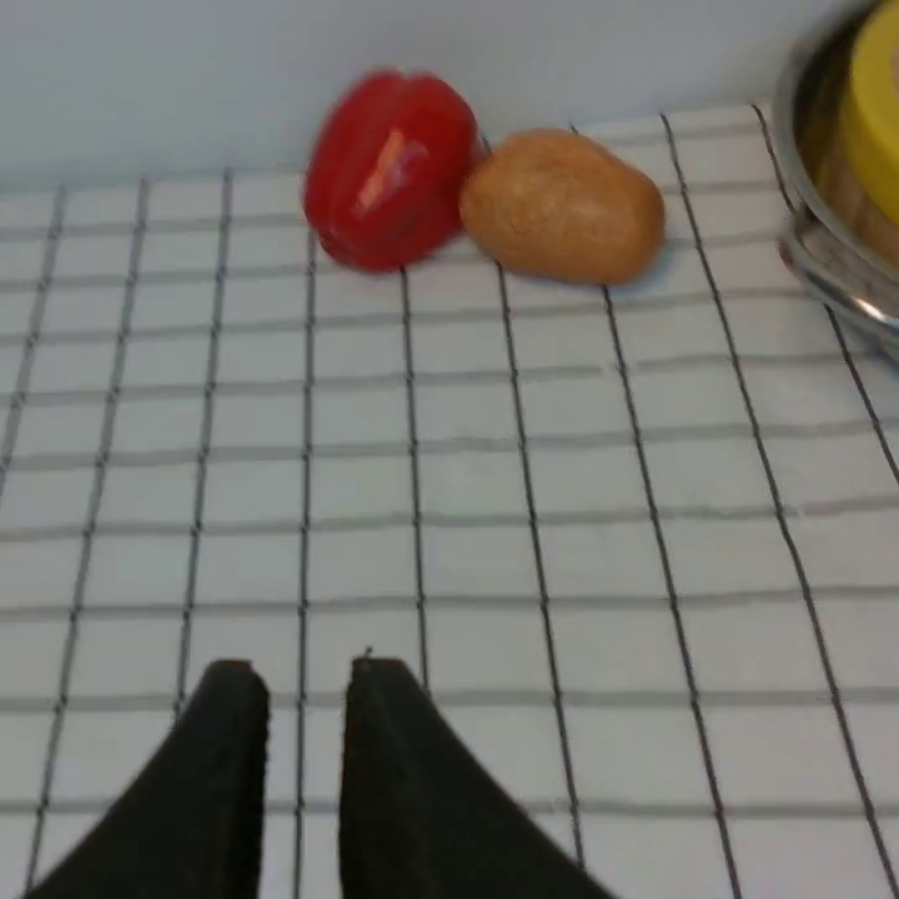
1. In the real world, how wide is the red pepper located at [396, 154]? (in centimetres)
about 7.2 cm
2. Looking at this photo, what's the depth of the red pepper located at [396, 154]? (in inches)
about 20.3 in
